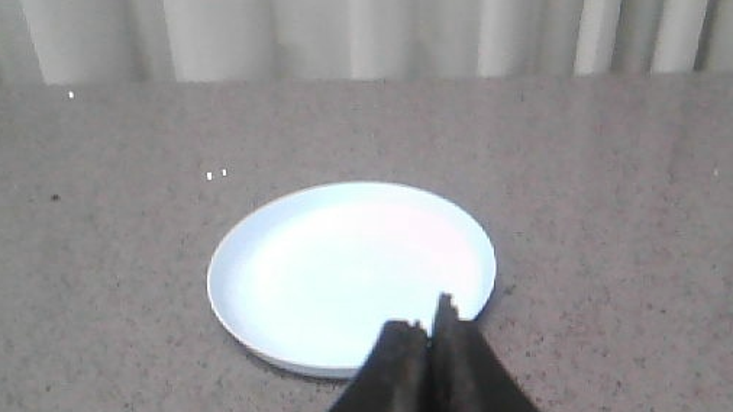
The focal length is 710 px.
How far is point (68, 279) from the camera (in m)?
0.481
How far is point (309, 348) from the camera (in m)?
0.427
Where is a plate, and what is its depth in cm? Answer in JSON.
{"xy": [326, 263], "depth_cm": 49.3}
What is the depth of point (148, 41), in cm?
72.5
